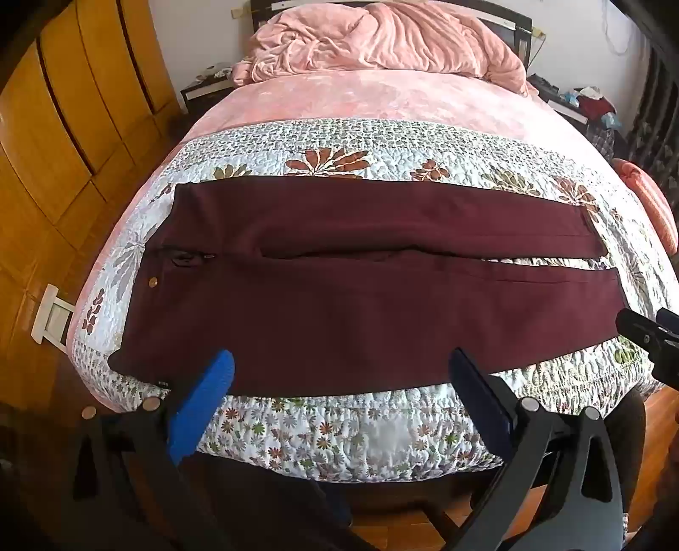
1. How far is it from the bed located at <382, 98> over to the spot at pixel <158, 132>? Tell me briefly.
Around 1795 mm, point to point.
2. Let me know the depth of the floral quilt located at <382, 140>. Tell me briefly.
502 mm.
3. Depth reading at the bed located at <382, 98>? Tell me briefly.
It's 668 mm away.
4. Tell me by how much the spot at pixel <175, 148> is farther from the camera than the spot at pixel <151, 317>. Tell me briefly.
Roughly 336 mm farther from the camera.
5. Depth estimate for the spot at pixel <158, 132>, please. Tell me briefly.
It's about 1400 mm away.
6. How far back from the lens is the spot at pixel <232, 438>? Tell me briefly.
Somewhere near 212 mm.
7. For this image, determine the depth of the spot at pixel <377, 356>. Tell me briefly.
About 269 mm from the camera.
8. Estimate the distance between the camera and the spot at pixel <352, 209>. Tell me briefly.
Its depth is about 369 mm.
